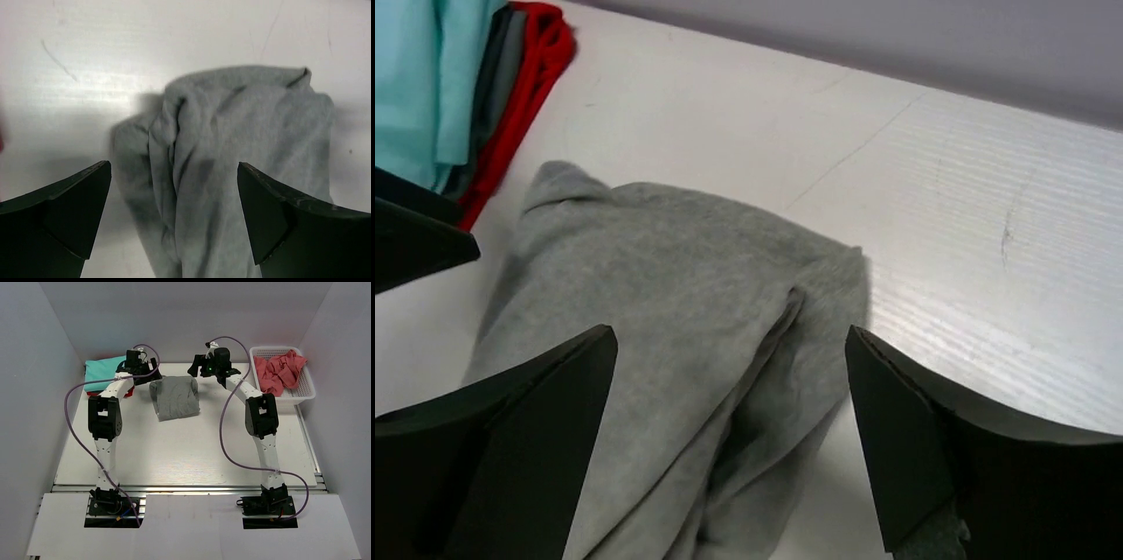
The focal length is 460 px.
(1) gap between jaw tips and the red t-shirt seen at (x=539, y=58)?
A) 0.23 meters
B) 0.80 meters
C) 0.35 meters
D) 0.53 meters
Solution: C
